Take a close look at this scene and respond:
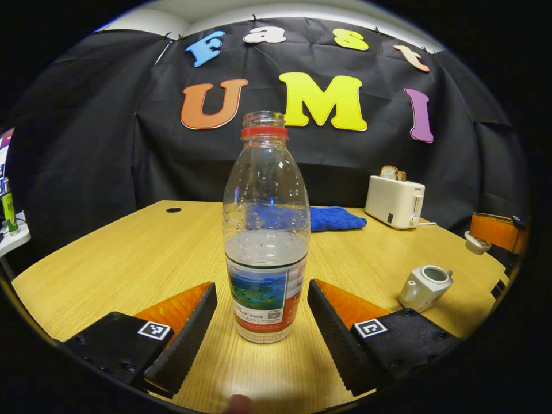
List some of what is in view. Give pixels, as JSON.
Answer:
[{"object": "teapot lid", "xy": [474, 244]}, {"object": "white teapot", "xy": [425, 286]}]

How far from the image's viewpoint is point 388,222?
455 millimetres

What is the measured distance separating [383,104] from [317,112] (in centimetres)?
31.0

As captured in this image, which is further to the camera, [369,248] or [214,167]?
[214,167]

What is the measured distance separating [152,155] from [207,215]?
0.43 meters

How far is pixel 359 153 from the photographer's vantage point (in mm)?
598

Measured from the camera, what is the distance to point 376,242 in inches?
13.97

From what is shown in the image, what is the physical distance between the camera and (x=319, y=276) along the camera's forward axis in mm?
239

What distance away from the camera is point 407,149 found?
1.915 ft

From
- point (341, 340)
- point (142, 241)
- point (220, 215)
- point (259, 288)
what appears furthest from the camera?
point (220, 215)

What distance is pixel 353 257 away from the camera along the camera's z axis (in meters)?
0.29

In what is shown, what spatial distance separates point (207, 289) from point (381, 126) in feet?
2.54

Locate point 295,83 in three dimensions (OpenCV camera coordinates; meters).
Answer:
(0.083, -0.521, 0.536)

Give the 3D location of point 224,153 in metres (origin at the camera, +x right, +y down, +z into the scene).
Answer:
(-0.179, -0.215, 0.606)

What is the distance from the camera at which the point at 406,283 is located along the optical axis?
157mm

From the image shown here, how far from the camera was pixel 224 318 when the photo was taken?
154 millimetres

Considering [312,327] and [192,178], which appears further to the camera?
[192,178]
